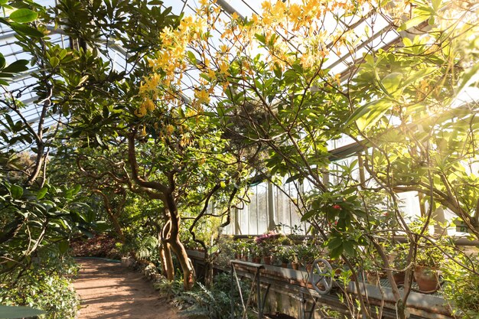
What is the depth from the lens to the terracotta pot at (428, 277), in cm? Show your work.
Edge pixels: (426, 266), (426, 293)
Real size parallel to the image plane ≈ 24.7 cm
Apparent size = 293 - 266 = 27 px
Focal length ≈ 320 px
Distance = focal length · real size / apparent size = 320 · 24.7 / 27 = 292.7 cm
